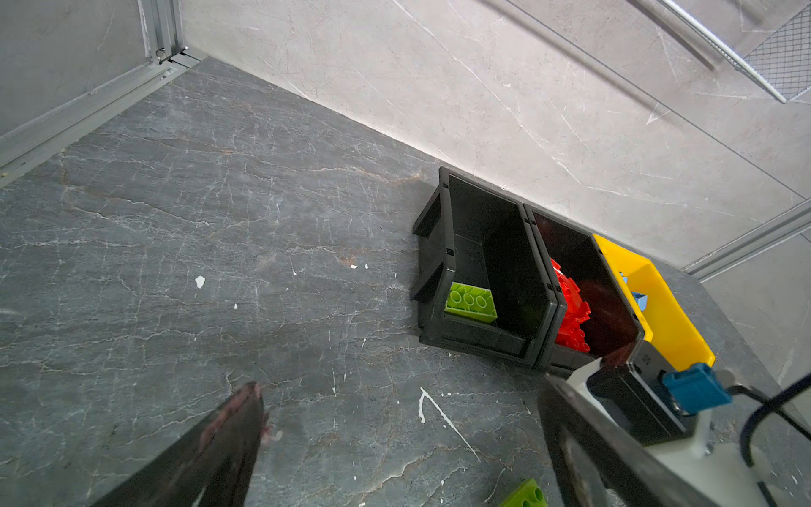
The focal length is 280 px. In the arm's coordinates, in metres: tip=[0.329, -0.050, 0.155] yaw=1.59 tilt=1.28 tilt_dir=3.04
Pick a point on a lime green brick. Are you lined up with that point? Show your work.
Lime green brick: pixel (469, 301)
Going straight down, the gripper lands at: (320, 477)
Offset right in the picture: about 0.123 m
Offset up in the picture: about 0.142 m
Picture right, in the arm's axes = (cos(yaw), sin(yaw)) = (cos(1.59), sin(1.59)) = (-0.019, 1.000)
Picture up, in the arm's axes = (-sin(yaw), cos(yaw)) = (-1.000, -0.019)
Move = offset right * picture right + offset up * picture up = 0.123 * (-0.019, 1.000) + 0.142 * (-1.000, -0.019) = (-0.144, 0.120) m
Goal = tip + move = (0.329, -0.050) + (-0.144, 0.120) = (0.185, 0.070) m
Length of the move = sqrt((-0.144)^2 + 0.120^2) = 0.187 m
Lined up (within 0.02 m)? 0.187 >= 0.02, so no
